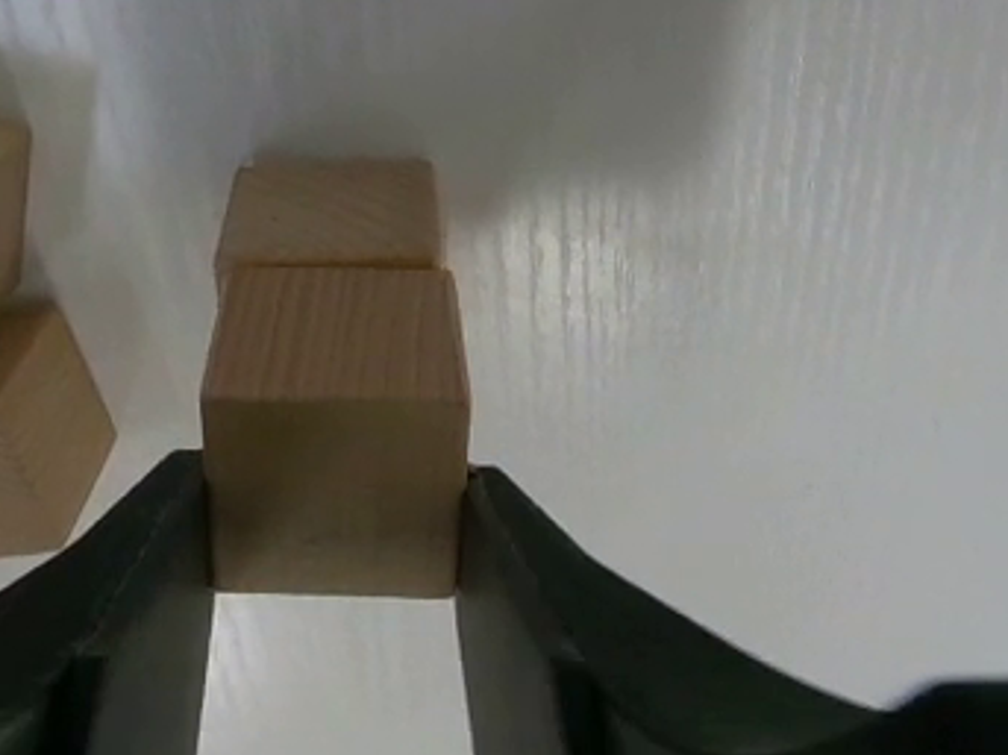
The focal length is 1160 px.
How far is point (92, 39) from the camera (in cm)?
16.9
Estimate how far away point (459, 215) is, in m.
0.18
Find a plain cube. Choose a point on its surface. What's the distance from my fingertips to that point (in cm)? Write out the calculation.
Where the fingertips would meet: at (326, 491), depth ≈ 14.9 cm
Plain cube: at (330, 427), depth ≈ 12.9 cm
Ahead = object depth − fingertip depth = 12.9 − 14.9 = -2.0 cm
Right of the fingertips ≈ 0.1 cm
Down from the fingertips ≈ -1.0 cm
Straight-line distance = √(ahead² + right² + down²) = √((-2.0)² + 0.1² + (-1.0)²) = 2.2 cm
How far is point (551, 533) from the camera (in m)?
0.11
